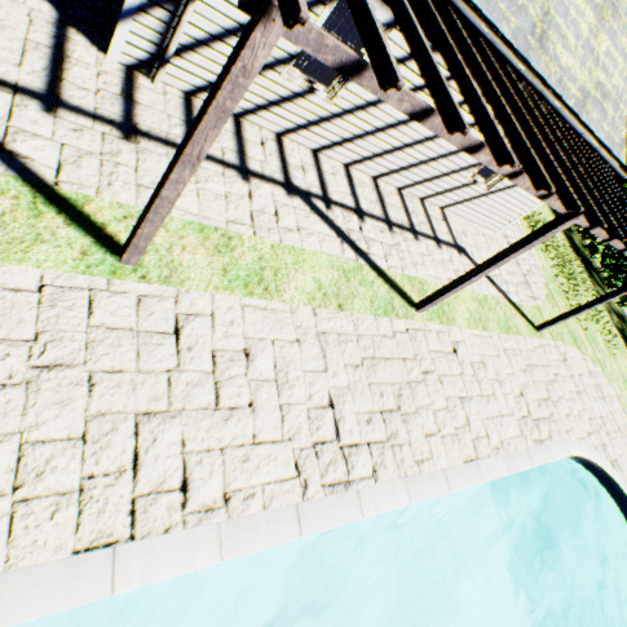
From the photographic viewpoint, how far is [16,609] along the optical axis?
118 inches

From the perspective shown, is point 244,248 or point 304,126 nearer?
point 244,248

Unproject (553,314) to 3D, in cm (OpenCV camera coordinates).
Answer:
(699, 3, 1142)

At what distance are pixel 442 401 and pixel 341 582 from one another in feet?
11.5

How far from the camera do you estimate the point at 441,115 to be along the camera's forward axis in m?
3.30

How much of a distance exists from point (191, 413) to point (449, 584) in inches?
297

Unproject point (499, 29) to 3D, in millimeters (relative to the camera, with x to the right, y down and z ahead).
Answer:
(2781, -4252, 5646)

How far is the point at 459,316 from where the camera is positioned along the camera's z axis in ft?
26.7

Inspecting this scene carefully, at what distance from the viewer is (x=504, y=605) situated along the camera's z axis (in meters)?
9.46

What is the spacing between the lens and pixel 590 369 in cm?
1118

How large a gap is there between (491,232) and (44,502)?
37.4 ft

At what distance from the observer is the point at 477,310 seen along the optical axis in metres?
8.71

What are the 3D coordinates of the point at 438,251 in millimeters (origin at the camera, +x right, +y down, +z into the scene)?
(2797, -1388, 8866)

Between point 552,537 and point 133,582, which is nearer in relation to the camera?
point 133,582

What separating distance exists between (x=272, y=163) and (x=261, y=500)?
16.2 ft

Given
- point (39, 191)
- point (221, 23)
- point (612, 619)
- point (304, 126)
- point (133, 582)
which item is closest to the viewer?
point (133, 582)

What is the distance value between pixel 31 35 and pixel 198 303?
3836 millimetres

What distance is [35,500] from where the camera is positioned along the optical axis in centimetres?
331

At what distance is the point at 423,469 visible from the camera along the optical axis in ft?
18.7

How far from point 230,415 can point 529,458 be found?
225 inches

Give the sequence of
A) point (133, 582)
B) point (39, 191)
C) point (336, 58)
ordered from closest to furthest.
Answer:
point (336, 58)
point (133, 582)
point (39, 191)

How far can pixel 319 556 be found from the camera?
23.6 feet

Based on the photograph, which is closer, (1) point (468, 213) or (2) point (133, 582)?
(2) point (133, 582)
